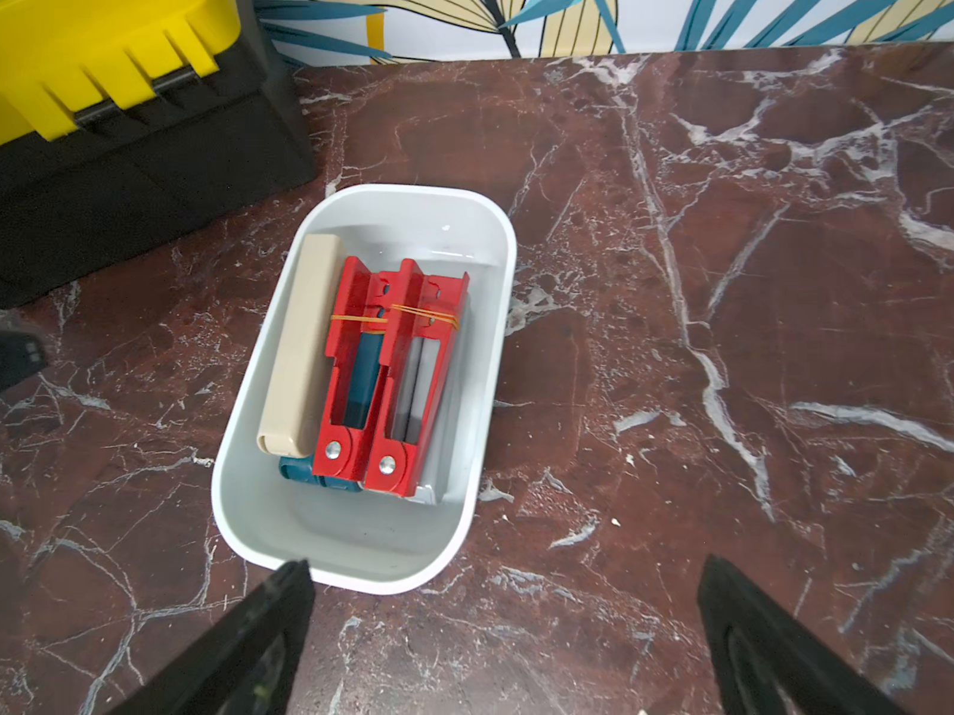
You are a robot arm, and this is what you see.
Centering the tool tip on the white storage box near 375,542 calls for a sideways translation of 3.5in left.
Only counting the approach direction, the white storage box near 375,542 is forward of the fingertip plane by 5.1in.
